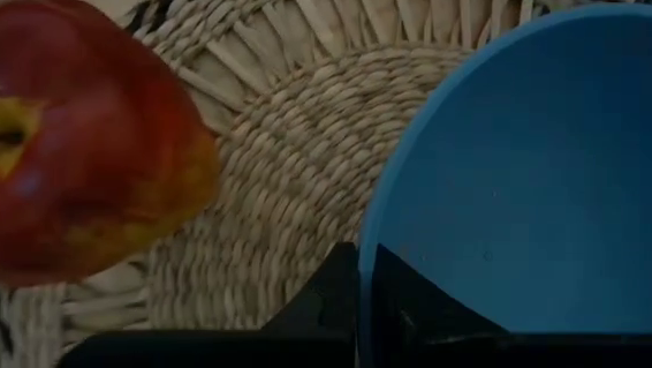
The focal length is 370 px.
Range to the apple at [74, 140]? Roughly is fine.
Somewhere near 8 cm.
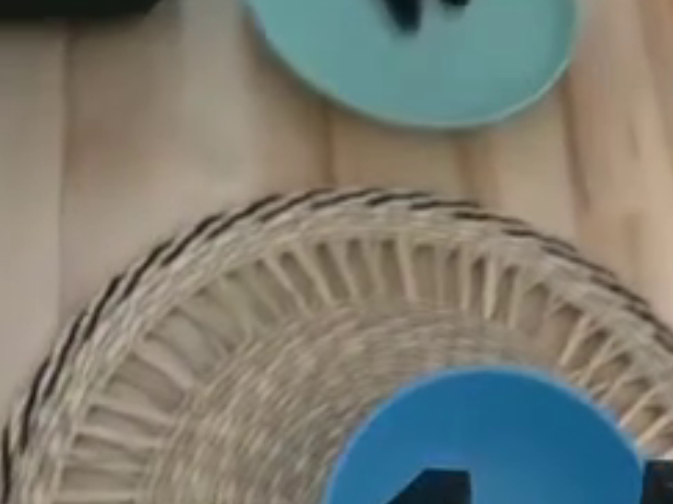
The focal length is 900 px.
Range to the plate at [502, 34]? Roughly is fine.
Somewhere near 54 cm.
